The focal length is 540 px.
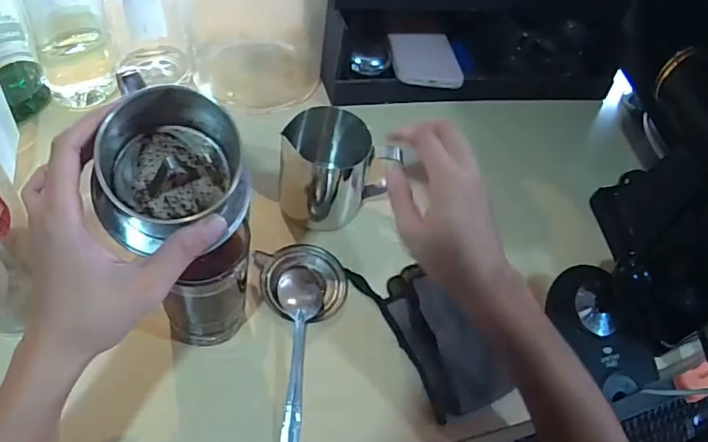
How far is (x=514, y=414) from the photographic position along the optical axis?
0.430m

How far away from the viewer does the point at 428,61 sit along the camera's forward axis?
59.2 centimetres

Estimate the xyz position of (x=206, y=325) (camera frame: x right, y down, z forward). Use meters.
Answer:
(-0.107, 0.078, 0.382)

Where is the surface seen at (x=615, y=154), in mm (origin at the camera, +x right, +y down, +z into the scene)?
(345, -84, 630)

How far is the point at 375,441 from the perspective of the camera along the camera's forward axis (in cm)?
39.8

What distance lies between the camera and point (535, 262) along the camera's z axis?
527 millimetres

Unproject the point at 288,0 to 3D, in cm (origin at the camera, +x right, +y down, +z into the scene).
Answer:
(-6.7, -26.9, 61.9)

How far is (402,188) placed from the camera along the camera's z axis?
383 millimetres

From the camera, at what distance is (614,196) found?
22.66 inches

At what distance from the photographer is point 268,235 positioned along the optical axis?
18.95 inches

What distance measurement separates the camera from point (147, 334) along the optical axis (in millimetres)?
406

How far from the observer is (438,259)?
1.197 feet
